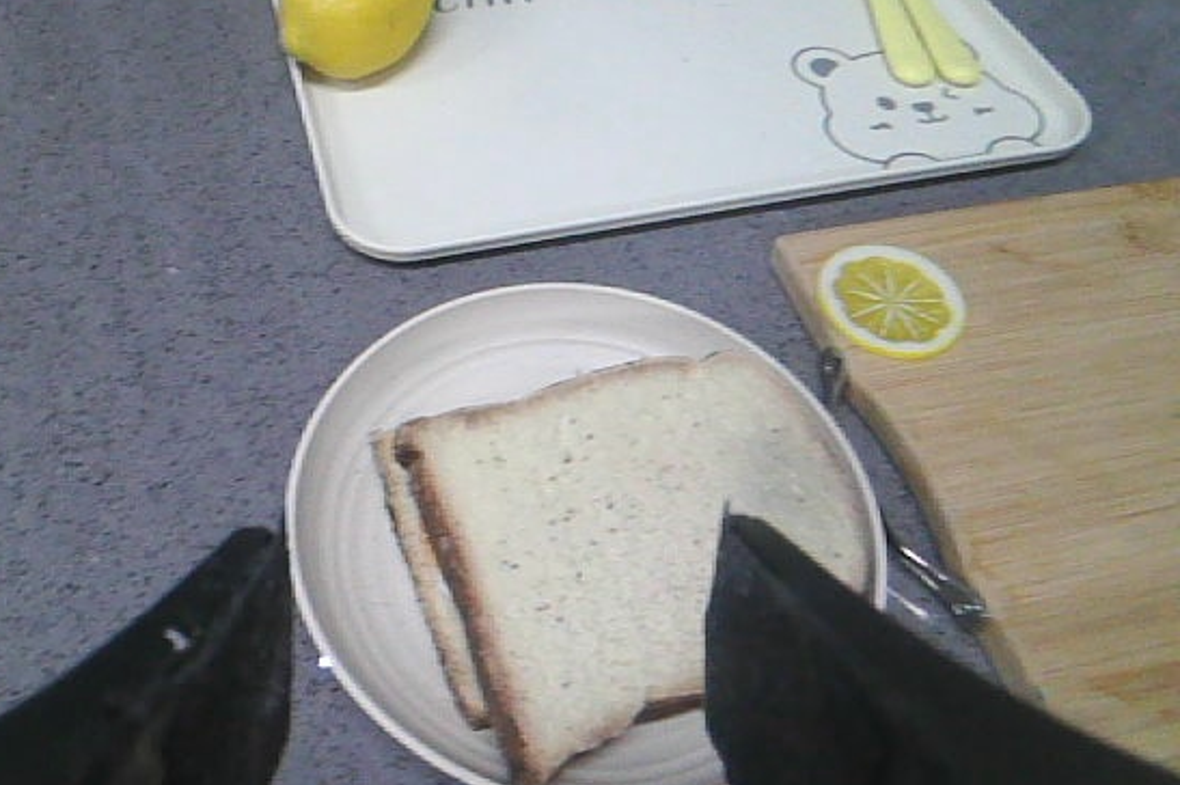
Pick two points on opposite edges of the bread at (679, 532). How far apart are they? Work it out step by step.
Actual size ≈ 15.0 cm
Edge pixels: (430, 621), (848, 473)
Size in the image = sqrt((848 - 430)^2 + (621 - 473)^2) = 443 px
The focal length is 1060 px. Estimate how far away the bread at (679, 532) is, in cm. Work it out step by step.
Depth = focal length * actual size / size in the image = 1060 * 15.0 / 443 = 35.9 cm
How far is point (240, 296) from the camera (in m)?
0.44
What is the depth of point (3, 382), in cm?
40.8
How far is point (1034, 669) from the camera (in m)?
0.34
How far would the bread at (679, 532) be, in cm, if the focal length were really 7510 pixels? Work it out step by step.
Depth = focal length * actual size / size in the image = 7510 * 15.0 / 443 = 254.3 cm
